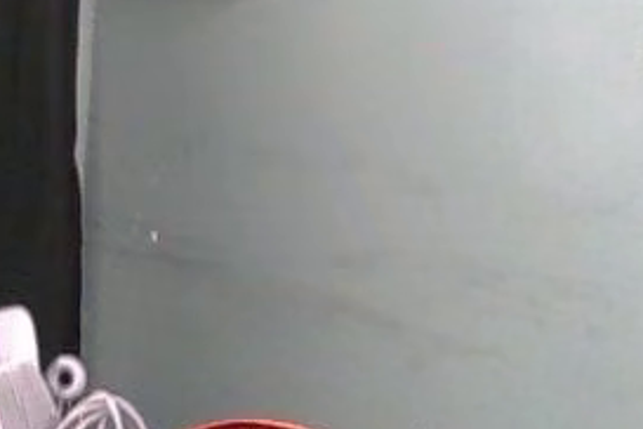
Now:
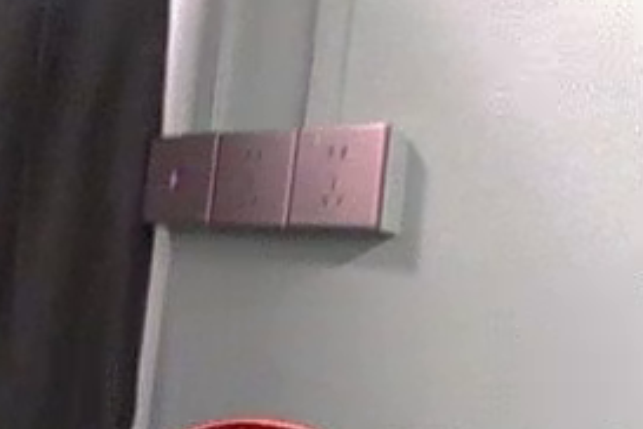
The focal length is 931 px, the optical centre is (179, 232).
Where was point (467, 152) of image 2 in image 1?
out of view
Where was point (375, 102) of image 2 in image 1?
out of view
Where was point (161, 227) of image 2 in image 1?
out of view
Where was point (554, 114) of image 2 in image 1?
out of view
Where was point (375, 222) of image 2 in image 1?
out of view
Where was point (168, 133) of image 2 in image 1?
out of view
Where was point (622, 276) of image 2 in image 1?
out of view
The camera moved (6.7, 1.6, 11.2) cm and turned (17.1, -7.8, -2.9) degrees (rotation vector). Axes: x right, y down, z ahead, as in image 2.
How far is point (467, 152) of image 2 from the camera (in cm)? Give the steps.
In image 1: out of view, so can't triangulate
Depth by eye ≈ 75.1 cm
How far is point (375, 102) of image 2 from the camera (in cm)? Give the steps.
In image 1: out of view, so can't triangulate
Depth by eye ≈ 81.5 cm
